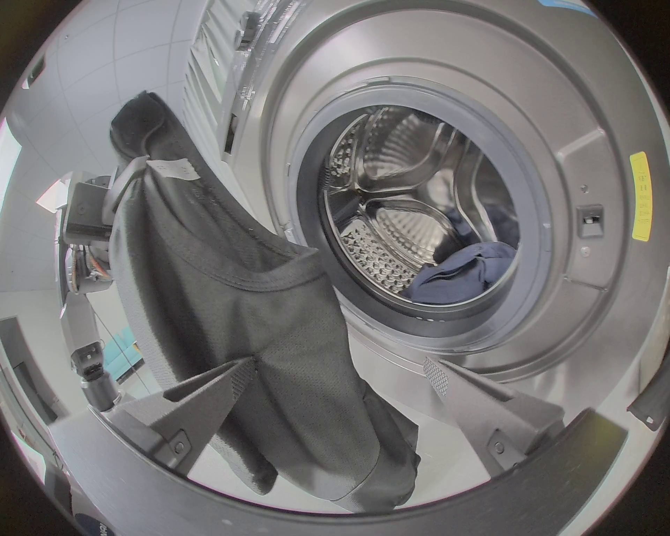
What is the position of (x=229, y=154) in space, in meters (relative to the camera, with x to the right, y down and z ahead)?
(-0.226, -0.241, 0.313)

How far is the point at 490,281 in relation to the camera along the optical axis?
0.26 metres

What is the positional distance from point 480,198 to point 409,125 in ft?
0.72

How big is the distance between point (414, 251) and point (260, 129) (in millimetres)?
487

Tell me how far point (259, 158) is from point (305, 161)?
0.339 ft

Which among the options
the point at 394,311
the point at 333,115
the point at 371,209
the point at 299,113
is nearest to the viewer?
the point at 333,115

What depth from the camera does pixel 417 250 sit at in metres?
0.51

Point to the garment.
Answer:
(279, 335)

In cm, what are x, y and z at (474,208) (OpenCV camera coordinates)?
(29.1, -12.6, 31.3)

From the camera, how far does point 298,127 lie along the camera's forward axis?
0.18 metres

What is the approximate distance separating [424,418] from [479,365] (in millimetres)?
267

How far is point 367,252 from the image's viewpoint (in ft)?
1.72

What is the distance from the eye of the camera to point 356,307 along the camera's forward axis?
0.31 metres

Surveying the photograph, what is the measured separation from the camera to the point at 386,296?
33.5 cm

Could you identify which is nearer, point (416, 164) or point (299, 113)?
point (299, 113)

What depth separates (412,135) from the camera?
327mm

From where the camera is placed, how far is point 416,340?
0.790 feet

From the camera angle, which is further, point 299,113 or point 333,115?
point 299,113
